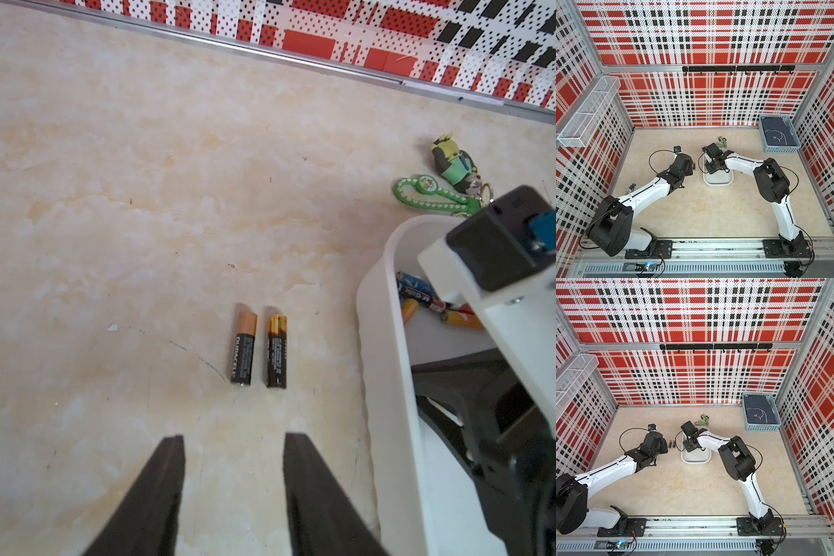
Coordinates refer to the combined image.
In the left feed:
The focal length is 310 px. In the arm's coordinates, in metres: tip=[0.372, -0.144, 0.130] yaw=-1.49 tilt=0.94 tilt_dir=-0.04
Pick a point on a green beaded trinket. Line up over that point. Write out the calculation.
Green beaded trinket: at (432, 192)
Spot straight below the gripper: (200, 446)
Error right in the picture: about 0.225 m
Error up in the picture: about 0.215 m
Picture right, in the arm's axes = (cos(yaw), sin(yaw)) = (cos(-1.49), sin(-1.49)) = (0.081, -0.997)
Picture up, in the arm's axes = (-sin(yaw), cos(yaw)) = (0.997, 0.081)
Move = error right * picture right + error up * picture up = 0.225 * (0.081, -0.997) + 0.215 * (0.997, 0.081) = (0.233, -0.207) m
Target = tip + move = (0.372, -0.144) + (0.233, -0.207) = (0.605, -0.351) m
Distance to move = sqrt(0.233^2 + (-0.207)^2) = 0.312 m
Lined up already (within 0.02 m)? 0.312 >= 0.02, so no
